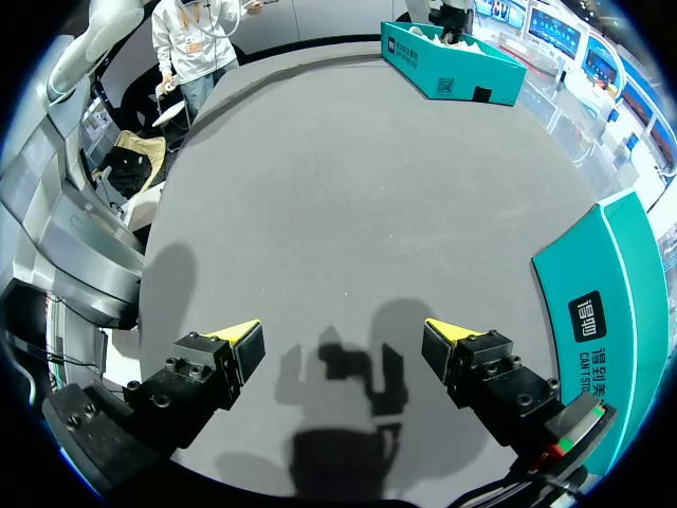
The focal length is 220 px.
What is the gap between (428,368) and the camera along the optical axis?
0.197 metres

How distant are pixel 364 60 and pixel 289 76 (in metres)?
0.248

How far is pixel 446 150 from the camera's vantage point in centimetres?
32.8

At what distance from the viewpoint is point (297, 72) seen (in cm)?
53.8

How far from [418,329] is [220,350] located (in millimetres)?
202

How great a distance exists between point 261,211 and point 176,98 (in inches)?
92.44

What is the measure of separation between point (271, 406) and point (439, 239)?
28.0 centimetres

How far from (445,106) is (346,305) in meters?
0.463

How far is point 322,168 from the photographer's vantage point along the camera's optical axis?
328mm

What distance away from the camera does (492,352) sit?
0.060 m

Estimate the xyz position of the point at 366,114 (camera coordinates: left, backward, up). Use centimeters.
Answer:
(-4.6, -38.6, 25.1)

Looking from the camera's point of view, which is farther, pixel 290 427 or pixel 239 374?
pixel 290 427

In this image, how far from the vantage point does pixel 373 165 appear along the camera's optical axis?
32.2 centimetres

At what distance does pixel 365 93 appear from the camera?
0.431 meters

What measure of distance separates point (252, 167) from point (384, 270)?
275 millimetres

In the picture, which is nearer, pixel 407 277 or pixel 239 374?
pixel 239 374

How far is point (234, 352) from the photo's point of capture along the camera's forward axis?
0.249 ft

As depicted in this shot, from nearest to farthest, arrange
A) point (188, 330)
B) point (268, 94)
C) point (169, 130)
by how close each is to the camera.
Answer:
point (188, 330), point (268, 94), point (169, 130)

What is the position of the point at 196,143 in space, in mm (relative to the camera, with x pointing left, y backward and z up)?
(355, -419, 242)

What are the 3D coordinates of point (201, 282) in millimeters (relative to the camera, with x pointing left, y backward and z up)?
(195, -262, -53)

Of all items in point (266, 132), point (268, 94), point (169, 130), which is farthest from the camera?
point (169, 130)

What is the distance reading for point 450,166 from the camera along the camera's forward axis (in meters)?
0.311

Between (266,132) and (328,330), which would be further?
(266,132)
